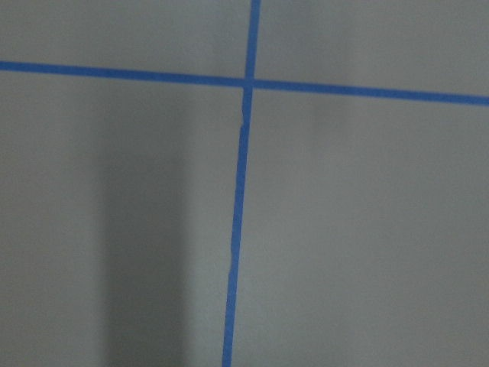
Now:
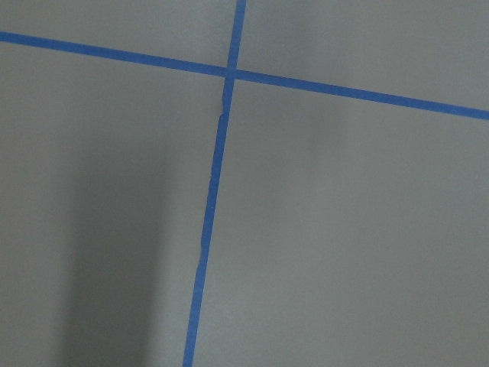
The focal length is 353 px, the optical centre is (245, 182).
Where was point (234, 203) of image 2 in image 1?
[261, 209]
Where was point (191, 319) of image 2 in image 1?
[227, 320]
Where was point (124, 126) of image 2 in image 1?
[150, 143]
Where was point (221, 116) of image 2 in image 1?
[242, 126]
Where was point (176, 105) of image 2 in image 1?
[198, 119]
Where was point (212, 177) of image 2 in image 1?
[237, 185]
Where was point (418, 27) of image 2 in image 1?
[435, 19]
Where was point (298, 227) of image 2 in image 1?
[323, 228]
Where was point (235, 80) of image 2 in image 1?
[254, 90]
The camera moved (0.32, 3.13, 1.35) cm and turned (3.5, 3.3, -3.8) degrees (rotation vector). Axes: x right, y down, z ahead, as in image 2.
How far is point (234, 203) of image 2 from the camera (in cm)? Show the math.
Match in image 1: (261, 209)
Lens distortion: small
Without the rotation = (261, 209) rotated by (-3.5, -3.3, 3.8) degrees = (238, 231)
Shift in y = 231 - 203 = 28 px
Pixels from centre = 231 - 182 = 49 px
Depth = (focal length × move down - pixels from centre × move ahead) / shift = (353 × 3.13 - 49 × 1.35) / 28 = (1104.89 - 66.15) / 28 = 1038.74 / 28 = 37.1 cm
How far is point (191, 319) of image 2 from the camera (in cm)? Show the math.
Match in image 1: (227, 320)
Lens distortion: small
Without the rotation = (227, 320) rotated by (-3.5, -3.3, 3.8) degrees = (196, 344)
Shift in y = 344 - 319 = 25 px
Pixels from centre = 344 - 182 = 162 px
Depth = (focal length × move down - pixels from centre × move ahead) / shift = (353 × 3.13 - 162 × 1.35) / 25 = (1104.89 - 218.7) / 25 = 886.19 / 25 = 35.4 cm
